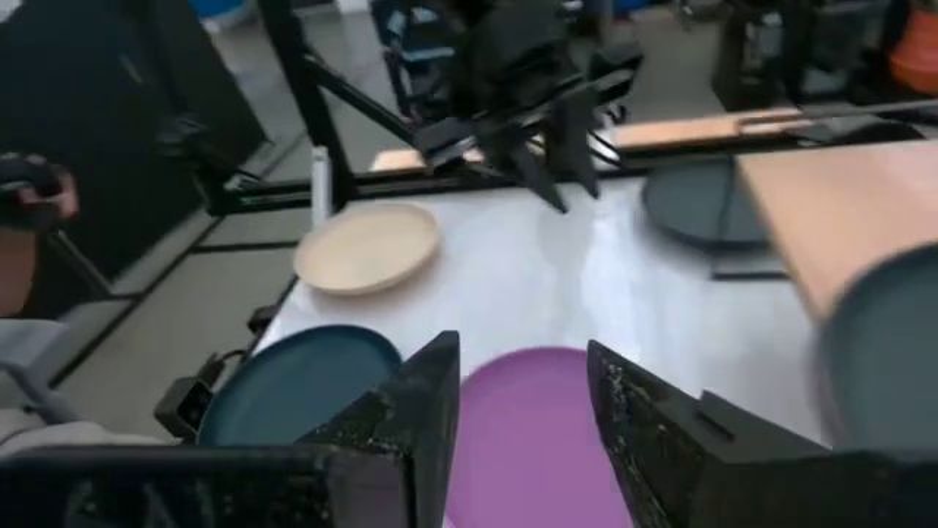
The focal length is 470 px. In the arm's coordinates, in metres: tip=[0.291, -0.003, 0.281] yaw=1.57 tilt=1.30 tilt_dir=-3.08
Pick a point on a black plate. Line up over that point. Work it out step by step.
Black plate: pixel (881, 329)
Going straight down, the gripper lands: below the picture
Error right in the picture ≈ 0.172 m
Error up in the picture ≈ 0.090 m
Picture right, in the arm's axes = (cos(yaw), sin(yaw)) = (cos(1.57), sin(1.57)) = (0.001, 1.000)
Picture up, in the arm's axes = (-sin(yaw), cos(yaw)) = (-1.000, 0.001)
Move = error right × picture right + error up × picture up = 0.172 × (0.001, 1.000) + 0.090 × (-1.000, 0.001) = (-0.090, 0.172) m
Goal = tip + move = (0.291, -0.003) + (-0.090, 0.172) = (0.201, 0.169) m
Distance to move = √((-0.090)² + 0.172²) = 0.194 m
Already lined up (within 0.02 m)? 0.194 ≥ 0.02, so no
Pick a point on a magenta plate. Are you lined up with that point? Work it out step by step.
Magenta plate: pixel (532, 478)
Going straight down, the gripper lands: below the picture
Error right in the picture ≈ -0.015 m
Error up in the picture ≈ 0.117 m
Picture right, in the arm's axes = (cos(yaw), sin(yaw)) = (cos(1.57), sin(1.57)) = (0.001, 1.000)
Picture up, in the arm's axes = (-sin(yaw), cos(yaw)) = (-1.000, 0.001)
Move = error right × picture right + error up × picture up = -0.015 × (0.001, 1.000) + 0.117 × (-1.000, 0.001) = (-0.117, -0.015) m
Goal = tip + move = (0.291, -0.003) + (-0.117, -0.015) = (0.174, -0.018) m
Distance to move = √((-0.117)² + (-0.015)²) = 0.118 m
Lined up (within 0.02 m)? 0.118 ≥ 0.02, so no
